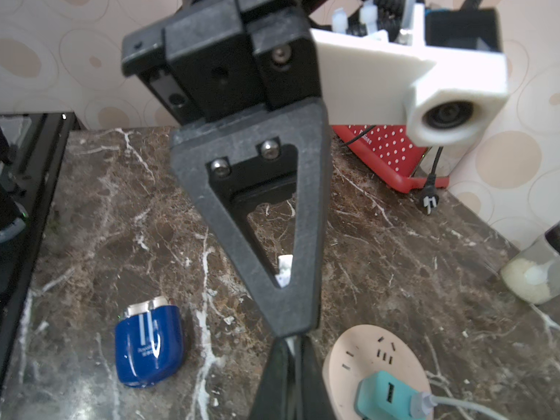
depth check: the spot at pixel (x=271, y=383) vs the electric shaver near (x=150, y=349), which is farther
the electric shaver near (x=150, y=349)
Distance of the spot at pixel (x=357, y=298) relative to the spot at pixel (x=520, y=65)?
49.1 centimetres
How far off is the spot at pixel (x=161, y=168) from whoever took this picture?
44.7 centimetres
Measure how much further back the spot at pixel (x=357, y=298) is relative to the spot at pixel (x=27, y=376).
9.2 centimetres
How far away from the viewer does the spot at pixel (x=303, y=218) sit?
8.9 centimetres
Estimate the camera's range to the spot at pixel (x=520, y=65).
41.8 centimetres
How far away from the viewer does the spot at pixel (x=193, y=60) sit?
8.2 centimetres
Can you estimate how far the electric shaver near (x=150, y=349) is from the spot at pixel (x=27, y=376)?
11.0 centimetres
